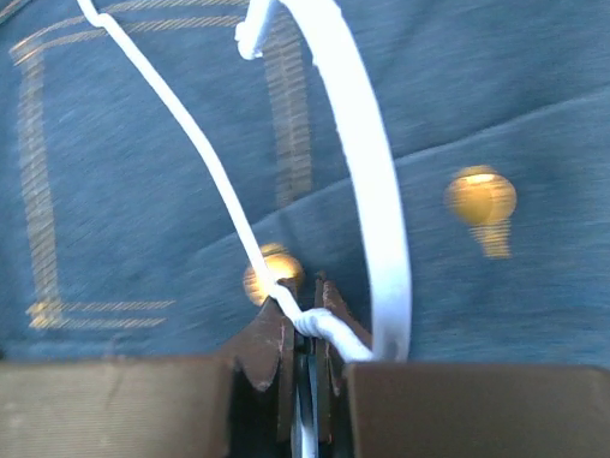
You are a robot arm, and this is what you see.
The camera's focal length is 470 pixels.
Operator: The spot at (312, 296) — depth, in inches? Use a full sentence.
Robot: The camera is separated from the spot at (312, 296) by 5.6 inches.
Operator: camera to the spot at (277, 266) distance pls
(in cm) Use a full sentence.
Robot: In camera coordinates, the spot at (277, 266) has a depth of 14.3 centimetres.
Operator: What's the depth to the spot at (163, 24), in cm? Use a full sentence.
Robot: The spot at (163, 24) sits 18.9 centimetres from the camera.
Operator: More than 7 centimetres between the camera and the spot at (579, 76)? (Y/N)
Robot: Y.
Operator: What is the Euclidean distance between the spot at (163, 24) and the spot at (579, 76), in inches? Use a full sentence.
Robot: Taking depth into account, the spot at (163, 24) and the spot at (579, 76) are 6.0 inches apart.
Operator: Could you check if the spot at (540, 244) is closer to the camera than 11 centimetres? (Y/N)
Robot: N.
